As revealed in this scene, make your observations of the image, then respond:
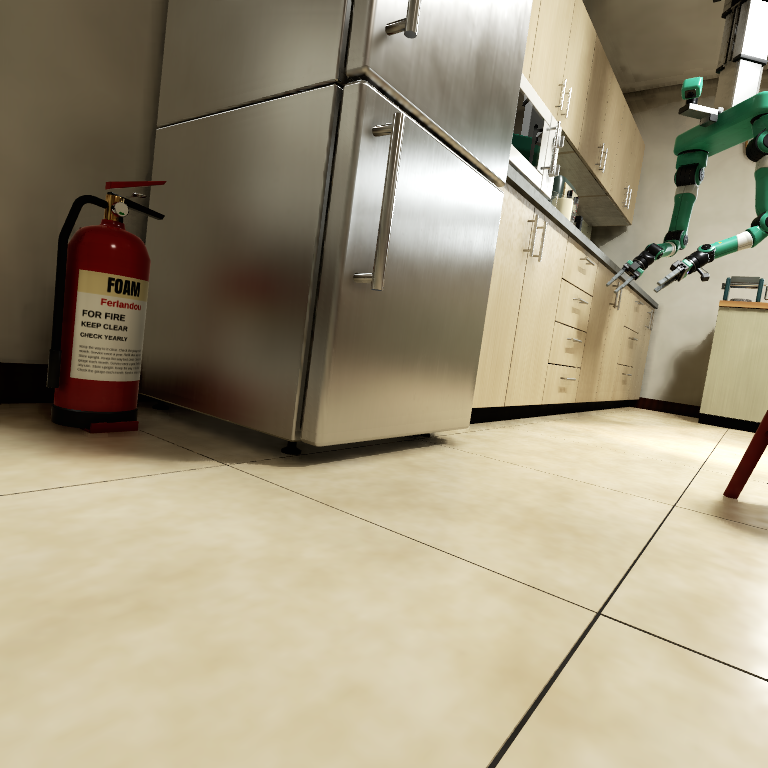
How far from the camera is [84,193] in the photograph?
3.814 feet

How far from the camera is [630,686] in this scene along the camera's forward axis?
1.294 ft

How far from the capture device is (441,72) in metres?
1.022

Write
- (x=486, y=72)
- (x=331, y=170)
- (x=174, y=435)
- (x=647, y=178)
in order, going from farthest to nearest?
(x=647, y=178)
(x=486, y=72)
(x=174, y=435)
(x=331, y=170)

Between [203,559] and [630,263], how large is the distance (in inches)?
89.25

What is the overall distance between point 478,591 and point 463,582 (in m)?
0.021

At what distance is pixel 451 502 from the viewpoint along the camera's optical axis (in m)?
0.816

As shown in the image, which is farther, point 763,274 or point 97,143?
point 763,274

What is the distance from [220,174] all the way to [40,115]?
0.399 m

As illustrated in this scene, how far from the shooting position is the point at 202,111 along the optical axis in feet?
3.660

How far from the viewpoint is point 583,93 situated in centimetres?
271.4

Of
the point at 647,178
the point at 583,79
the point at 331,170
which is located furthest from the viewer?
the point at 647,178

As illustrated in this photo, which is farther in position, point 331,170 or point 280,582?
point 331,170

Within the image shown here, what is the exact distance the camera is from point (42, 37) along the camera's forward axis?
3.461ft

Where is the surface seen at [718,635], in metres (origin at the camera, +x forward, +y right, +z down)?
(0.495, 0.326, 0.245)

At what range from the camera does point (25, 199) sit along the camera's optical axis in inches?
42.31

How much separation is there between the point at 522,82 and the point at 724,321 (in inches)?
94.70

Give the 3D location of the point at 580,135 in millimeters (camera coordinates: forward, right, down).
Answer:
(2776, 1072, -1356)

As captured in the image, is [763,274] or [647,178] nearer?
[763,274]

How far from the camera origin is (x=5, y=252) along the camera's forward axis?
1061mm

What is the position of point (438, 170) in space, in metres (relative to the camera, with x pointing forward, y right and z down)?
(1.068, 0.114, -0.448)

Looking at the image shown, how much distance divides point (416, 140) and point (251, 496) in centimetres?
73.4

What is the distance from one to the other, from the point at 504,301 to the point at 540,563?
3.959ft
